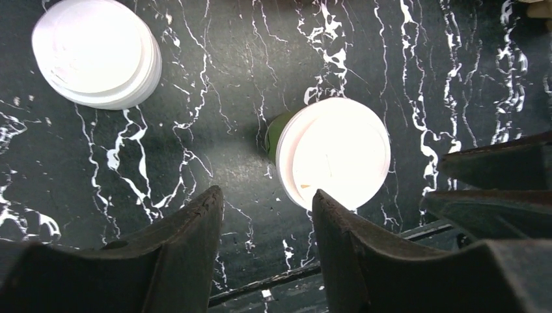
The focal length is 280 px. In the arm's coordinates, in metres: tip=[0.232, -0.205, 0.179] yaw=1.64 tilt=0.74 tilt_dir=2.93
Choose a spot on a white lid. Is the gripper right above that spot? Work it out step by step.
White lid: at (86, 44)
Spot straight below the gripper: (230, 150)
Error right in the image ~ -0.116 m
Error up in the image ~ 0.094 m
Image right, in the arm's axes = (cos(yaw), sin(yaw)) = (cos(1.64), sin(1.64)) = (-0.069, 0.998)
Image up, in the arm's axes = (-sin(yaw), cos(yaw)) = (-0.998, -0.069)
Move = error right * image right + error up * image up = -0.116 * (-0.069, 0.998) + 0.094 * (-0.998, -0.069) = (-0.086, -0.122) m
Target = tip + move = (0.232, -0.205) + (-0.086, -0.122) = (0.146, -0.327) m
Distance to move = sqrt((-0.086)**2 + (-0.122)**2) = 0.149 m
Lined up (within 0.02 m)? 0.149 >= 0.02, so no
